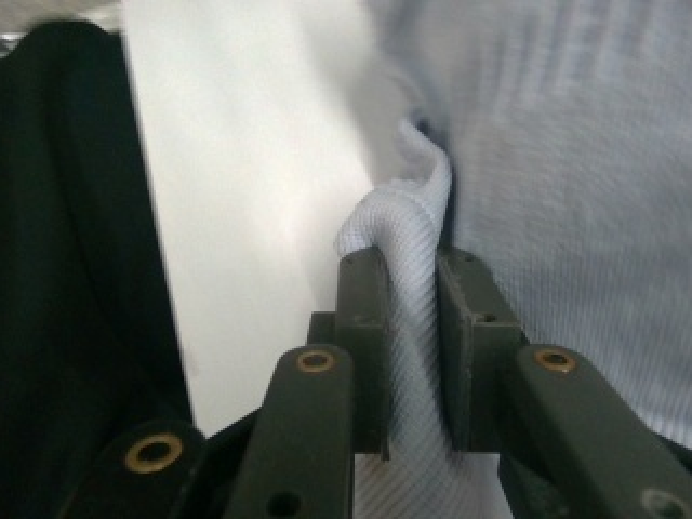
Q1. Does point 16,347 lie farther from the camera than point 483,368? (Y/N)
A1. Y

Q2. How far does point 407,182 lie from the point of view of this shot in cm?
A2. 12.7cm

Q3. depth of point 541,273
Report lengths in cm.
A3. 11.0cm

